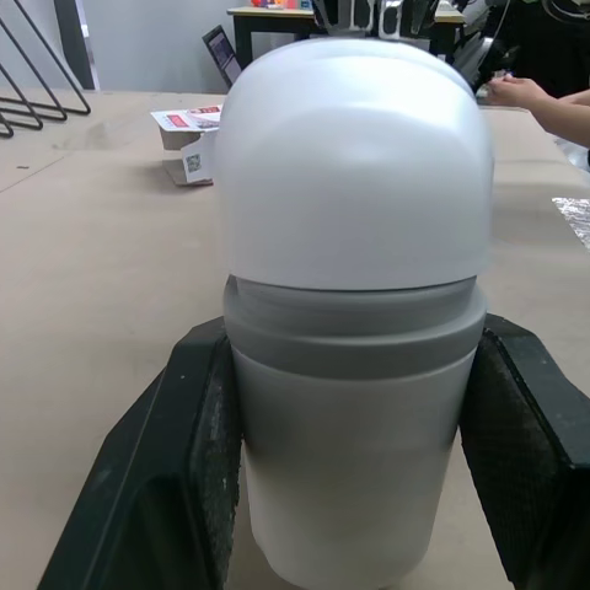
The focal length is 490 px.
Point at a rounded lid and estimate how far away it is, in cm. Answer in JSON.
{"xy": [353, 166], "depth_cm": 6.2}
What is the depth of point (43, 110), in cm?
47.5
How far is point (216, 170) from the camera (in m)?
0.073
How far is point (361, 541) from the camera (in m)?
0.087
